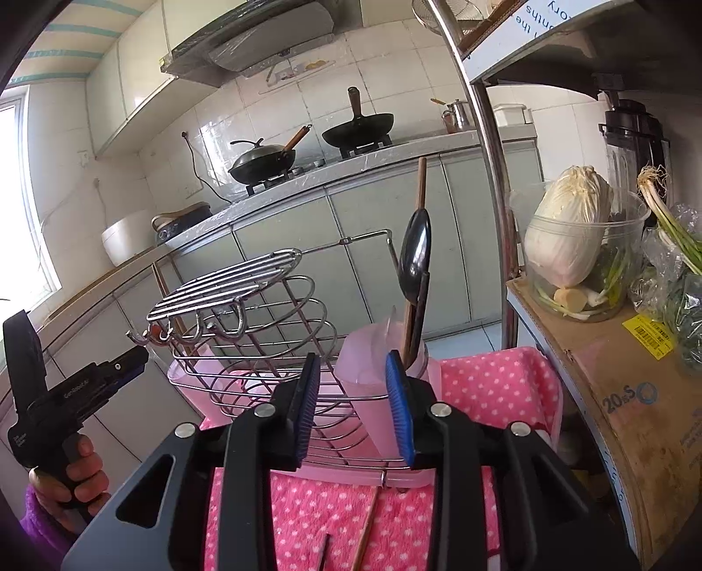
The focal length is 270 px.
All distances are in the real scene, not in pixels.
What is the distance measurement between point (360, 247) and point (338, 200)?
0.178 m

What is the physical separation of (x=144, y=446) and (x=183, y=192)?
1489 mm

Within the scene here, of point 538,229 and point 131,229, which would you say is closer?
point 538,229

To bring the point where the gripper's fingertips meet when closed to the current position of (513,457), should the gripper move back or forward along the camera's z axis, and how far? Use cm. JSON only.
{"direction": "back", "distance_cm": 7.5}

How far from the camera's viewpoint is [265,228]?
3.072 ft

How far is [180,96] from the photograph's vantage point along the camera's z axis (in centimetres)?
97.6

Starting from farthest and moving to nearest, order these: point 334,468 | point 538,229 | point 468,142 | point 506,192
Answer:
point 468,142, point 506,192, point 538,229, point 334,468

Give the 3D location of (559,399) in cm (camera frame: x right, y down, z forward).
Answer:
(26.2, 14.0, 24.5)

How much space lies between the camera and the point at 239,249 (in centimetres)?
98.3

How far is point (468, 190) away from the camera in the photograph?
2.643 feet

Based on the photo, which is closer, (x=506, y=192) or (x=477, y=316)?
(x=506, y=192)

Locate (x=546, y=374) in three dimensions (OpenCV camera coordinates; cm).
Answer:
(25.2, 11.1, 27.2)

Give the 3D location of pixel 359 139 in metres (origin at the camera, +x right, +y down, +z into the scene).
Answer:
(0.029, -0.594, 0.962)

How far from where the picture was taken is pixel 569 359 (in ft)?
0.791

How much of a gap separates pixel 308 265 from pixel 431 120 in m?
0.981

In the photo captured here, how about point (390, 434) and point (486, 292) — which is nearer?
point (390, 434)

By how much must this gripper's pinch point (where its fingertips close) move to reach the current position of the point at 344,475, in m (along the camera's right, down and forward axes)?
(-0.009, 0.147, 0.092)

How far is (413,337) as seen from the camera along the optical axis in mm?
154

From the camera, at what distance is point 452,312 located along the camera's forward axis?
1030 millimetres

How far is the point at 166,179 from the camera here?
4.626 ft

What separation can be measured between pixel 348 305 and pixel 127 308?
34.38 inches

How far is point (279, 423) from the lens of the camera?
76mm

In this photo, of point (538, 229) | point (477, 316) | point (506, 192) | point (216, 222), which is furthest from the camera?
point (477, 316)

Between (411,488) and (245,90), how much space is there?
5.735 feet

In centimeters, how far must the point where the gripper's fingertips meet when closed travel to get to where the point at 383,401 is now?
4.4

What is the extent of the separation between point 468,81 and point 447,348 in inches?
37.69

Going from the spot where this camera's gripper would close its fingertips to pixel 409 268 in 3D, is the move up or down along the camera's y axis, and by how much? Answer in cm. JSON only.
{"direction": "up", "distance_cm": 4.8}
